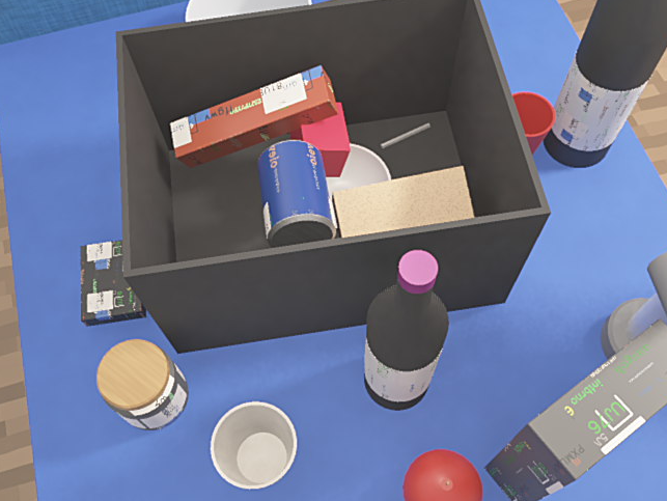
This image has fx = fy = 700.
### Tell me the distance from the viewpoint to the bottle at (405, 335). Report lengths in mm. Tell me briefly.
About 613 mm.

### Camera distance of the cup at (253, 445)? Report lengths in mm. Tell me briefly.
781 mm, roughly.

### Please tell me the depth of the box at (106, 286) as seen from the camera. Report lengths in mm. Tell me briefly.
Looks like 854 mm.

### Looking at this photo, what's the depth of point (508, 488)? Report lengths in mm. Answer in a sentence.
It's roughly 729 mm from the lens.

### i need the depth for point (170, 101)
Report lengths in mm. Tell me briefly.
About 878 mm.

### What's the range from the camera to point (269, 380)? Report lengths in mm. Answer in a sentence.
It's 819 mm away.

